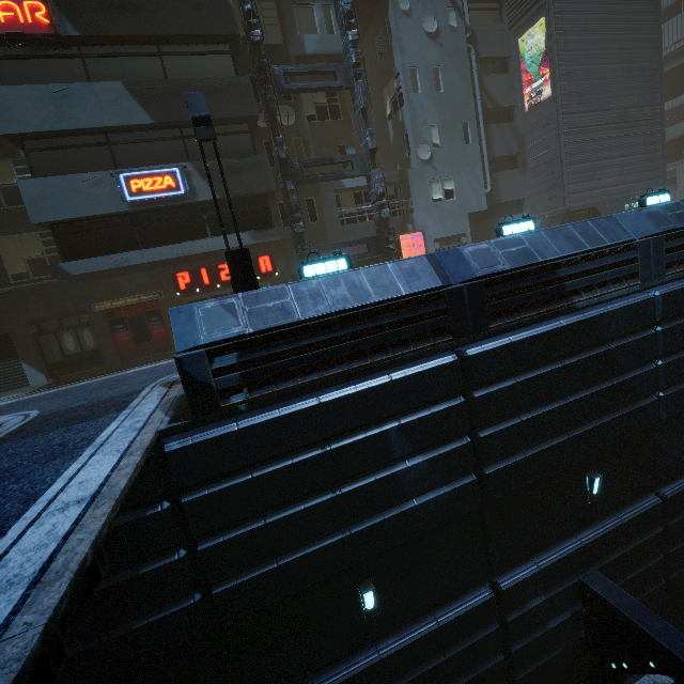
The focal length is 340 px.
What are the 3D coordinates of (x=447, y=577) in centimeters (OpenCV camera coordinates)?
(247, 552, 802)

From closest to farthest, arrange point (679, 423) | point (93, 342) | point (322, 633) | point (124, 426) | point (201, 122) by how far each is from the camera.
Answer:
point (124, 426) < point (322, 633) < point (201, 122) < point (679, 423) < point (93, 342)

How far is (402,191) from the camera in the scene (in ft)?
68.2

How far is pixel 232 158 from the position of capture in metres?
14.1

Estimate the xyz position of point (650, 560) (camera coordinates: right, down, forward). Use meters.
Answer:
(9.15, 6.49, 10.15)

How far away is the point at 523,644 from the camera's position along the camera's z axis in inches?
346

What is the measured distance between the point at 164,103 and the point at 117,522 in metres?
14.7

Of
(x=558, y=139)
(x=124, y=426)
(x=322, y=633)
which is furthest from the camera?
(x=558, y=139)

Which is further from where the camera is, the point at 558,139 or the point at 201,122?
the point at 558,139

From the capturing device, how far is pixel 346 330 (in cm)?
682

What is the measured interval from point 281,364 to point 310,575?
164 inches

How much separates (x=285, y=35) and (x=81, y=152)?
11.4 meters

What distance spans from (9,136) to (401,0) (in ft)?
64.6

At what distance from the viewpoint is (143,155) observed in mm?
13461

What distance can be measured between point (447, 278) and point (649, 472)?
8.60 meters

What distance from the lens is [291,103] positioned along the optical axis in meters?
17.4

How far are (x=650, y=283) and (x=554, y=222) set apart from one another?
53.2 feet

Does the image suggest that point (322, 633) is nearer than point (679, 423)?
Yes

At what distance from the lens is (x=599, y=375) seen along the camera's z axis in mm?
8500

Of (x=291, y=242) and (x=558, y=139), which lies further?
(x=558, y=139)

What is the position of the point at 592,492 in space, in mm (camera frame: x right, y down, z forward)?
(6641, 3979, 9062)

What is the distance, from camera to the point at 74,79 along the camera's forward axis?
12.5 m

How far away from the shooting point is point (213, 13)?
13.3m
